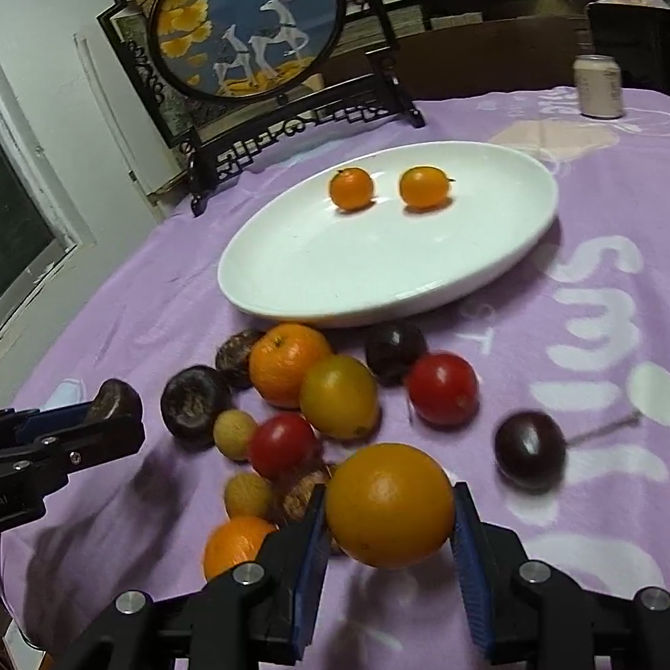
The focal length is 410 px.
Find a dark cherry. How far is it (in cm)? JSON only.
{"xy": [528, 449], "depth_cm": 13.8}
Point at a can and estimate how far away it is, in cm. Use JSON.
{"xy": [597, 86], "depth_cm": 37.0}
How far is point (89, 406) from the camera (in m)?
0.170
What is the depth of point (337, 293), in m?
0.262
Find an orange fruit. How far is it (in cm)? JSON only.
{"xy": [388, 504], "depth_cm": 9.7}
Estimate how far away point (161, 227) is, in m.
0.578
